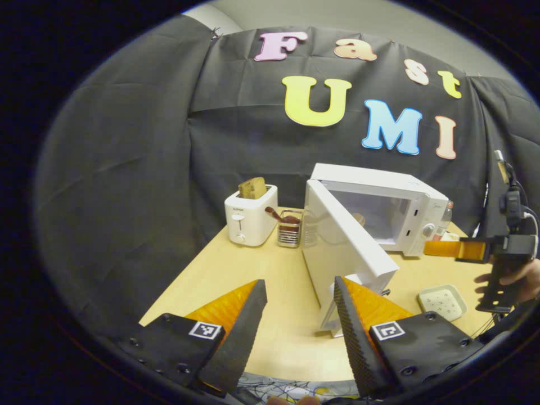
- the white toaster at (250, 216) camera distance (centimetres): 55
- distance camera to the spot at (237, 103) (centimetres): 78
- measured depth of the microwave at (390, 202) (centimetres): 56
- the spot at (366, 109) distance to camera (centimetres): 74
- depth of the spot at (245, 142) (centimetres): 87
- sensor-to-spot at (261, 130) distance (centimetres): 84
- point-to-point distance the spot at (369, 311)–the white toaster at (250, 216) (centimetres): 49
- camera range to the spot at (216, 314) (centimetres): 9
